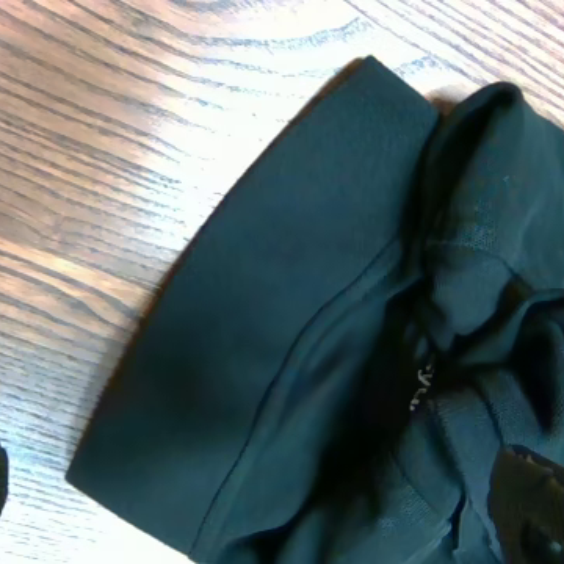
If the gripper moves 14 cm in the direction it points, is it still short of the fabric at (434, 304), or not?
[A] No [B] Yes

A

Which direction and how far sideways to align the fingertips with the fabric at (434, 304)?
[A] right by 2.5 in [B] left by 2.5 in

A

